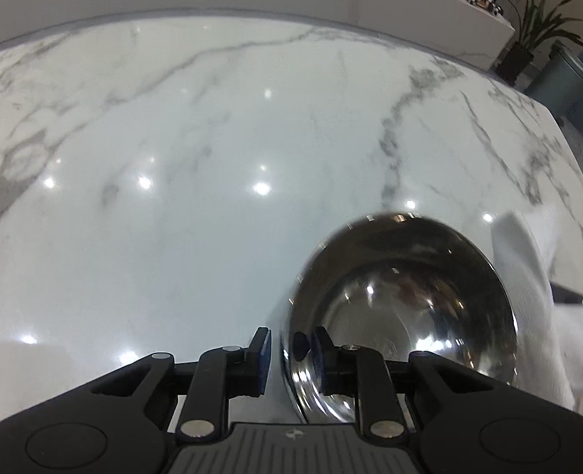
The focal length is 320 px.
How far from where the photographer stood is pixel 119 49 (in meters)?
0.283

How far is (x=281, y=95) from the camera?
277mm

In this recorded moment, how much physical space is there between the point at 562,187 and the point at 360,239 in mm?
380

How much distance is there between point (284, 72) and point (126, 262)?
9.11 inches

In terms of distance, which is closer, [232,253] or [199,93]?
[232,253]

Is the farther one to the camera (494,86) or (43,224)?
(494,86)

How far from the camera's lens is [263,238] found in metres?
0.213

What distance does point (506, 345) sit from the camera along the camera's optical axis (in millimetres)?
147

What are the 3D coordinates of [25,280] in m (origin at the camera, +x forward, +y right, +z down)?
(0.169, -0.188, 0.027)

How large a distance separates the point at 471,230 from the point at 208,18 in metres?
0.382

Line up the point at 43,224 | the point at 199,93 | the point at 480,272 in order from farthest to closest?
the point at 199,93, the point at 43,224, the point at 480,272

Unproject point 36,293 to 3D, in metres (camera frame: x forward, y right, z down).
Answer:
(0.168, -0.174, 0.035)

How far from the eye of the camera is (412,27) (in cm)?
110.1

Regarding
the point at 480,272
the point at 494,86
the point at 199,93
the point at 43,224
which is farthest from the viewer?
the point at 494,86

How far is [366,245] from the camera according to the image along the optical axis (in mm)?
169

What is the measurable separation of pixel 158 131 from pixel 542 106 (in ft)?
2.018

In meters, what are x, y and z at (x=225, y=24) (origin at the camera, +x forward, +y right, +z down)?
(0.325, -0.079, -0.258)

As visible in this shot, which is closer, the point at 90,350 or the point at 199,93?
the point at 90,350

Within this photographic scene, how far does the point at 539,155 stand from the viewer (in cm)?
33.9

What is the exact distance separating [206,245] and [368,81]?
246mm

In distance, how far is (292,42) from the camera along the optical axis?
32.4 centimetres

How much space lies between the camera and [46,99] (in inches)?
9.42

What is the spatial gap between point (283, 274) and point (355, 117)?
0.550ft
